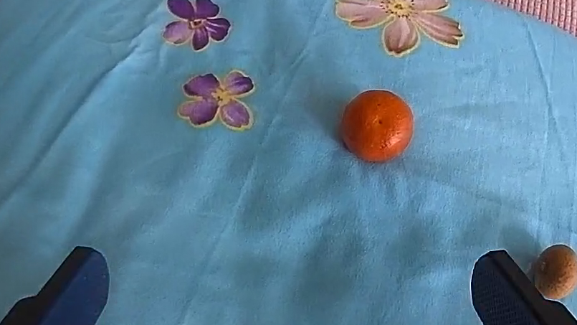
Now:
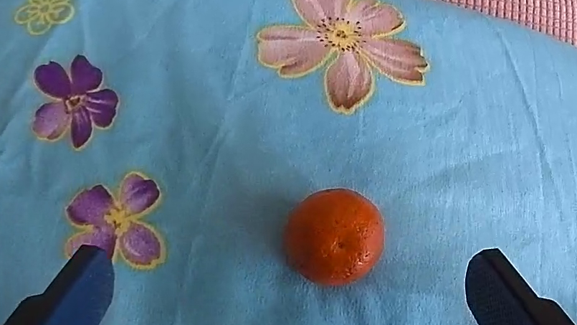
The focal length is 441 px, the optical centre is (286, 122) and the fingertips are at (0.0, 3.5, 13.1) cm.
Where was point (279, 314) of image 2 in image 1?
[329, 174]
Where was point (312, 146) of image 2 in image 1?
[368, 72]
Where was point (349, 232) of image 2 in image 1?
[387, 112]
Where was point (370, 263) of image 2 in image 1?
[400, 145]
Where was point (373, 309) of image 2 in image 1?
[401, 188]
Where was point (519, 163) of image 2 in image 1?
[529, 112]
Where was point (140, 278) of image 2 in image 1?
[231, 135]
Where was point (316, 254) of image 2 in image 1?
[361, 126]
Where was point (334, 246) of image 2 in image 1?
[375, 121]
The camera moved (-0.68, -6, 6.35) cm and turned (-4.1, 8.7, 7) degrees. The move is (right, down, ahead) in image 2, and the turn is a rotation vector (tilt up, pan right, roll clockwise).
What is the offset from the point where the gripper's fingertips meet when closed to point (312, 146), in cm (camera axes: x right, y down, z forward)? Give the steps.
Match in image 1: (368, 72)
Lens distortion: small
With the camera's turn undone = (368, 72) rotated by (4.1, -8.7, -7) degrees = (292, 35)
Disparity in y = 35 − 146 = -111 px
Pixels from centre = 35 − 122 = -87 px
Depth = (focal length × move down − pixels from centre × move ahead) / disparity = (441 × (-6) − (-87) × 6.35) / (-111) = (-2646 − (-552.45)) / (-111) = -2093.55 / (-111) = 18.9 cm
Right of the camera = (x − centre x) × depth / focal length = (312 − 286) × 18.9 / 441 = 1.1 cm
Down from the camera = (y − centre y) × depth / focal length = (146 − 122) × 18.9 / 441 = 1.0 cm
Offset = (right, down, depth) − fingertips = (1.1, 1.0, 18.9) − (0.0, 3.5, 13.1) = (1.1, -2.5, 5.8) cm
Between the fingers? no
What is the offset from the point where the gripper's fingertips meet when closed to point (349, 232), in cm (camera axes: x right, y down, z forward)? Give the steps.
Match in image 1: (387, 112)
Lens distortion: small
With the camera's turn undone = (387, 112) rotated by (4.1, -8.7, -7) degrees = (315, 73)
Disparity in y = 73 − 232 = -159 px
Pixels from centre = 73 − 122 = -49 px
Depth = (focal length × move down − pixels from centre × move ahead) / disparity = (441 × (-6) − (-49) × 6.35) / (-159) = (-2646 − (-311.15)) / (-159) = -2334.85 / (-159) = 14.7 cm
Right of the camera ≈ 2.2 cm
Down from the camera ≈ 3.8 cm
Offset = (right, down, depth) − fingertips = (2.2, 3.8, 14.7) − (0.0, 3.5, 13.1) = (2.2, 0.3, 1.6) cm
Between the fingers? maybe
